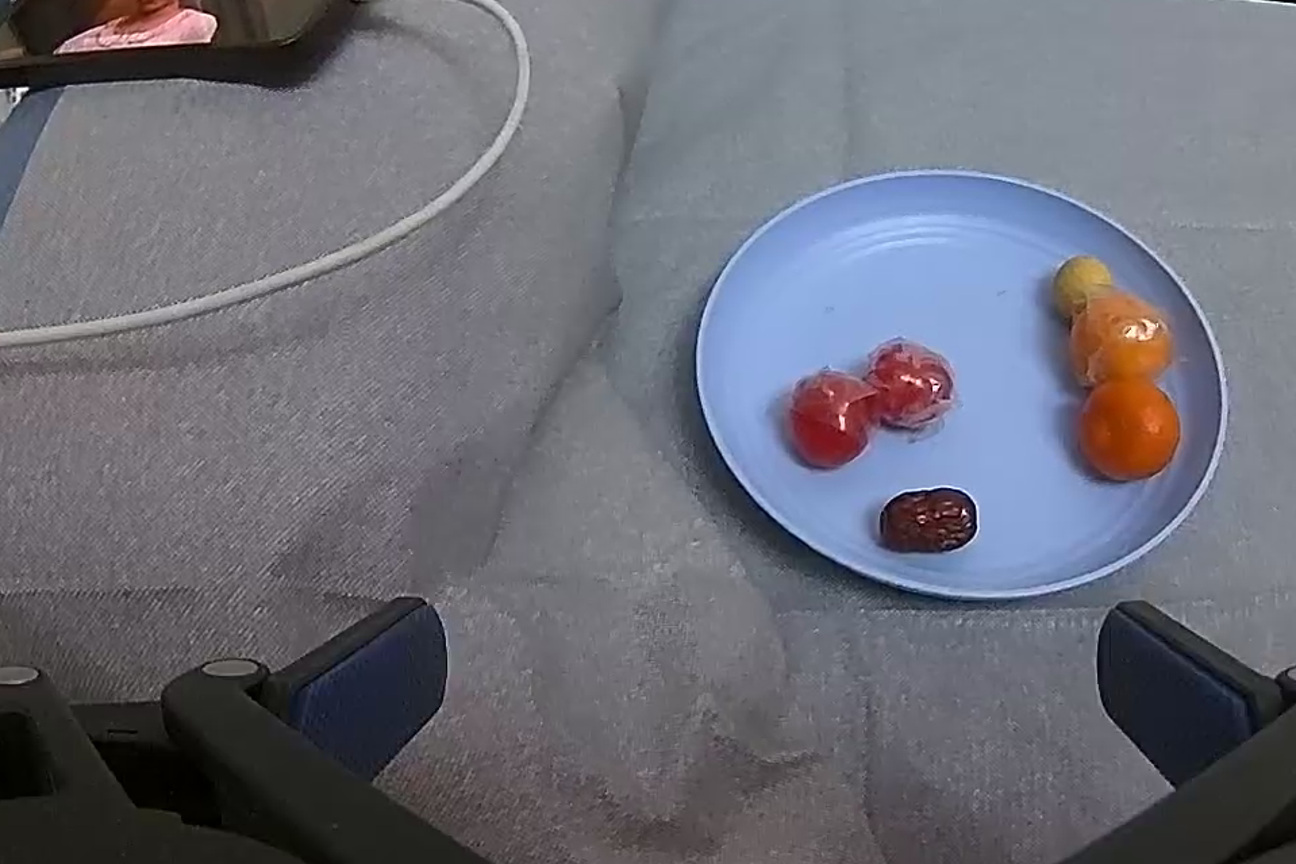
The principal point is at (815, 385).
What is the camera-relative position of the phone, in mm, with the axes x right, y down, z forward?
-202, -122, 280
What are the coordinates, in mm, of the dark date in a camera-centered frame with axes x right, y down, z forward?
49, 53, 331
